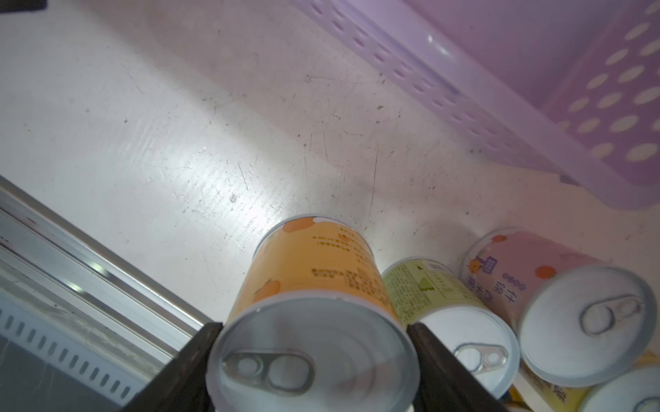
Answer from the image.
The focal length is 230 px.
**In three-dimensional space, how far apart are the table at column 179, row 142 and the point at column 508, row 207 (centimetres)?**
approx. 26.0 cm

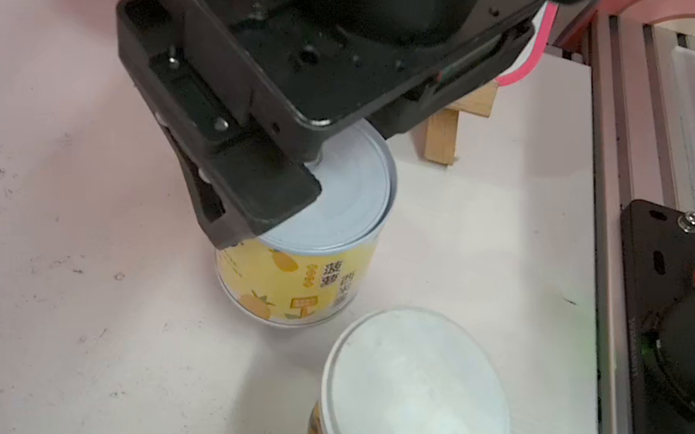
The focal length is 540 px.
**In three-dimensional space, how far apart are the point at column 602, row 32 and the yellow can at column 300, row 280 (centimetres)?**
approx. 38.4 cm

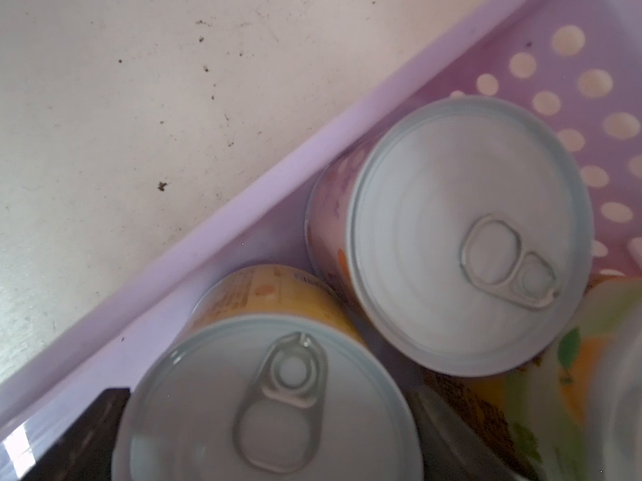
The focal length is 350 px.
**In three-dimensional space, how far apart are the point at column 308, row 47 and the point at column 93, row 189 (centimetres)?**
approx. 11.3 cm

